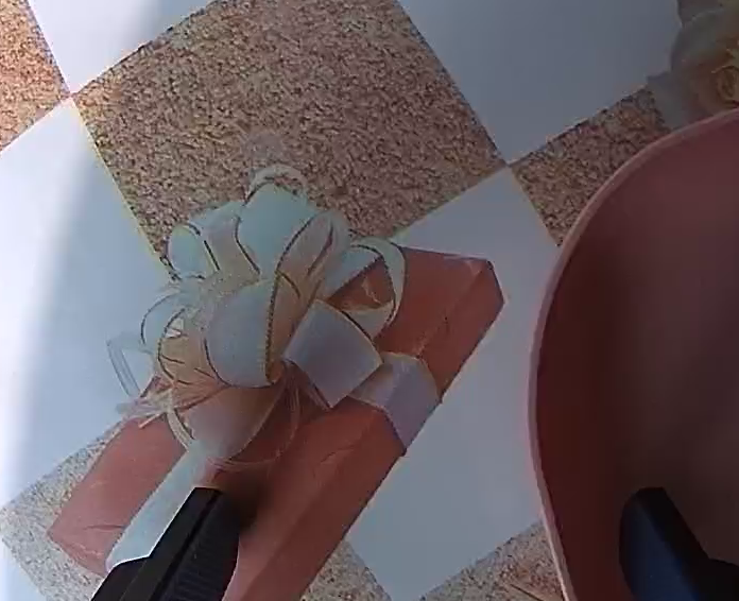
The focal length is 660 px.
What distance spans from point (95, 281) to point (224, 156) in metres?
0.04

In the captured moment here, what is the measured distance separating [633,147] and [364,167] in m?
0.06

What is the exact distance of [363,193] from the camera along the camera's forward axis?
0.12 meters

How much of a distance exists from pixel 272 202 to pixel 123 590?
2.92 inches

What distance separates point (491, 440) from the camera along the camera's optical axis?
0.12 metres

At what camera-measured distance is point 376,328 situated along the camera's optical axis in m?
0.12

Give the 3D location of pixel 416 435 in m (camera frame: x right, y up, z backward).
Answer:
(0.009, -0.026, -0.123)

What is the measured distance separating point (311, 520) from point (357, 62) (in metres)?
0.09

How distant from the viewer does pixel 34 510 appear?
0.12 meters

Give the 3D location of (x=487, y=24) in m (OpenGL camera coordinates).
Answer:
(0.023, 0.057, -0.125)

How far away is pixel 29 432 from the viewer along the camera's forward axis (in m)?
0.12

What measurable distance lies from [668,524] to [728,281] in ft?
0.16

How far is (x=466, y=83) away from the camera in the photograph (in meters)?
0.12

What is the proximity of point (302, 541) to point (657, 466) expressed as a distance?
0.234 feet

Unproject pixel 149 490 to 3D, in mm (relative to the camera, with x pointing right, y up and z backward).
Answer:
(-44, -37, -122)

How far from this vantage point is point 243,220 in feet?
0.40

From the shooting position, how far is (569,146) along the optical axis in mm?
125

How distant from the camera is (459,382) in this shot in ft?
0.41
